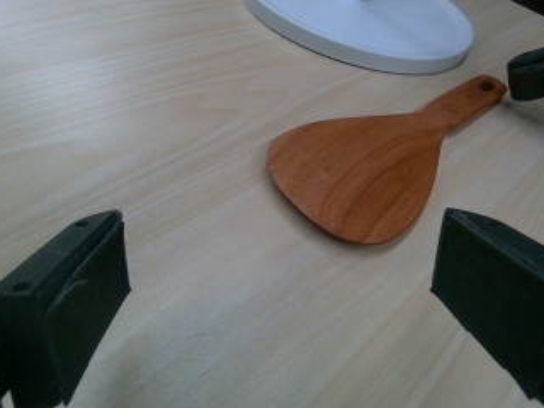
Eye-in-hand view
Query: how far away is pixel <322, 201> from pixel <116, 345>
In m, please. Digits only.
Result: 0.106
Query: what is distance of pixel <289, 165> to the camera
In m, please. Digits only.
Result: 0.184
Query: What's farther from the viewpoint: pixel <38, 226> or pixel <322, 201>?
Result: pixel <322, 201>
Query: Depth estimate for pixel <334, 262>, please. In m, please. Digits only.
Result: 0.163
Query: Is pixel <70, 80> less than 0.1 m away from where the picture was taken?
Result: Nope
